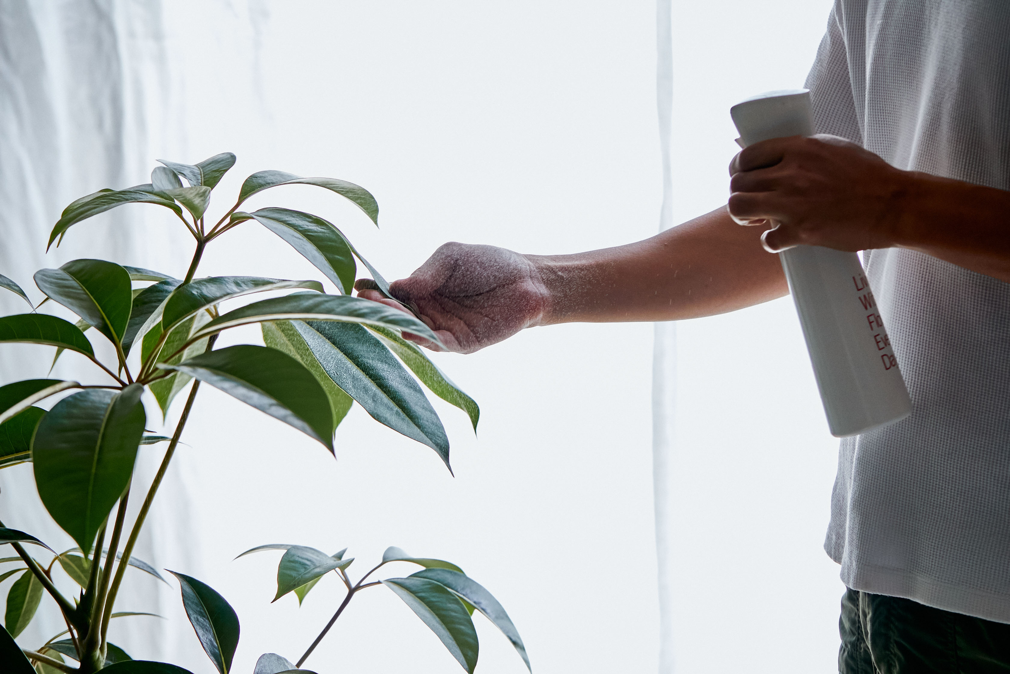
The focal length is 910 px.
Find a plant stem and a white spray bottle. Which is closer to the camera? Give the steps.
Plant stem: at (148, 507), depth ≈ 63.2 cm
White spray bottle: at (832, 298), depth ≈ 77.3 cm
Compare the depths: 63.2 < 77.3
Closer: plant stem
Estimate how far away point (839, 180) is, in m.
0.732
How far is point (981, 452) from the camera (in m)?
0.820
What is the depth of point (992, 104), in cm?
78.8
